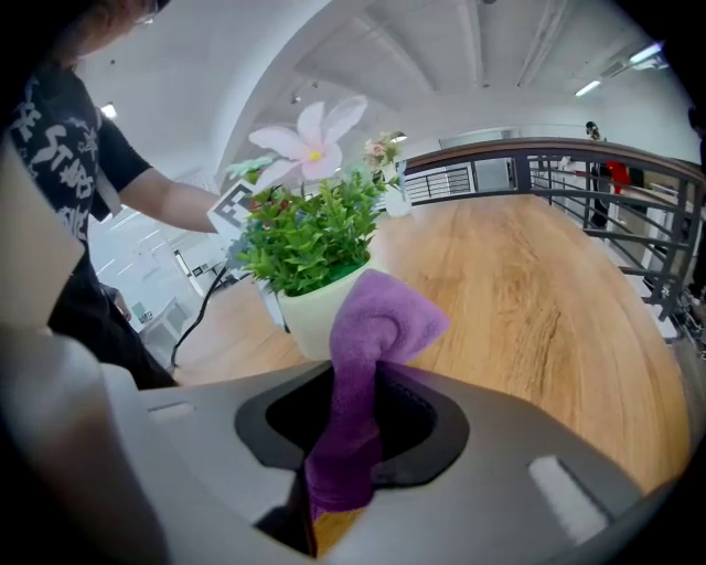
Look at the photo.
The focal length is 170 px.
The camera sees the purple cloth near column 367, row 348 at a depth of 9.7cm.
Comparing how far the spot at pixel column 474, row 201 and the spot at pixel column 421, row 391 are from the camera, the farther is the spot at pixel column 474, row 201.
The distance from the camera to the spot at pixel column 224, row 146 is 142.9cm.
Measured from the camera, the spot at pixel column 365, row 278 is 11.6cm away.
